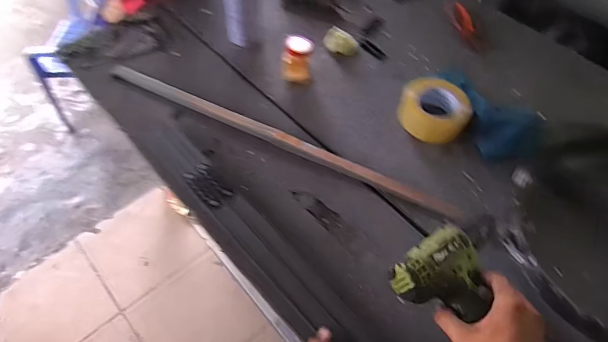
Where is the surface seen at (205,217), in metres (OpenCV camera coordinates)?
(-0.160, 0.075, 0.660)

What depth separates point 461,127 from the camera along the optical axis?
2.420ft

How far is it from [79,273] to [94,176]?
470mm

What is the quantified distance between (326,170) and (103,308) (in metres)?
1.352

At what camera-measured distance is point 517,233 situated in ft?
2.042

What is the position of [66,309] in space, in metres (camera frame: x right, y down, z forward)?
(-0.928, 0.542, 1.592)

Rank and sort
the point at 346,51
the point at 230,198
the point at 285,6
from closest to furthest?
the point at 230,198
the point at 346,51
the point at 285,6

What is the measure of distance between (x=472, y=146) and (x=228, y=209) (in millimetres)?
449

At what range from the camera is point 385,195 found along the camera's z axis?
0.690 m

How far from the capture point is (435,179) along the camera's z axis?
2.336 ft

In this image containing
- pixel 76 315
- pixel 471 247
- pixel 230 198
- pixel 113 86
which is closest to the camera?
pixel 471 247

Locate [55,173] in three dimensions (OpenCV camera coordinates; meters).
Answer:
(-1.180, 0.014, 1.930)

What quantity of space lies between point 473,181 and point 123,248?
1505 mm

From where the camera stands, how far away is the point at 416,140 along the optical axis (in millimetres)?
750

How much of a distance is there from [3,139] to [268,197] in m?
2.004

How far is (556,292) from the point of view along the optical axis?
575mm

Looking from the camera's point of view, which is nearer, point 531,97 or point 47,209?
point 531,97

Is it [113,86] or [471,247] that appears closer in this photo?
[471,247]

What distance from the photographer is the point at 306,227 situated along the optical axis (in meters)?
0.666

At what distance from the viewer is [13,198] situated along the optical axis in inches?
72.29

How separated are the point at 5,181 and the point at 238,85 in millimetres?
1716

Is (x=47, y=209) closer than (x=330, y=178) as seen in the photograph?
No

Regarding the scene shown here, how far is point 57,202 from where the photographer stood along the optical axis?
1.849 meters
